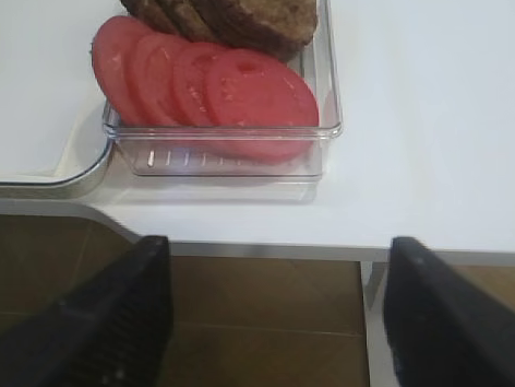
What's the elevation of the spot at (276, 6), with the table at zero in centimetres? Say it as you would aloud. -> Four centimetres.
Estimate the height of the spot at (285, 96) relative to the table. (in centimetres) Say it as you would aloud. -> Two centimetres.
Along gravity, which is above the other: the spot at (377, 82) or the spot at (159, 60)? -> The spot at (159, 60).
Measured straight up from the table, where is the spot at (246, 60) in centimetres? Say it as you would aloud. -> Three centimetres.
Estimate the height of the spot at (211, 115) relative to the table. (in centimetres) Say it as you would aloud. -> Four centimetres.
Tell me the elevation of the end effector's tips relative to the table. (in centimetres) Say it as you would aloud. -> Sixteen centimetres.
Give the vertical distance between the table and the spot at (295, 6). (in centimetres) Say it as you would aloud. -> Four centimetres.
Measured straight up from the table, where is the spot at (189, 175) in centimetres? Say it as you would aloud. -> Zero centimetres.
